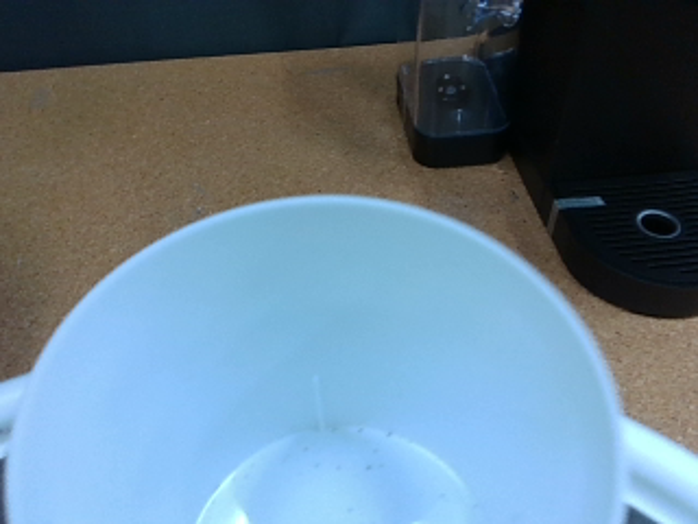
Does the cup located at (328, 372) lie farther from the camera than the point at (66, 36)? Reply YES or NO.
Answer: NO
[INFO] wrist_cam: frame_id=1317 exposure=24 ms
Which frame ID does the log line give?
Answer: 1317
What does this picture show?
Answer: A large white container is seen close up from above on a speckled brown surface, with a black machine and a clear container with a black base behind it.
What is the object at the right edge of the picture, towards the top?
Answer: It is a black machine with a slotted tray at its base, which looks like a coffee maker.
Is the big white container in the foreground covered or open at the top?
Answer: Open at the top
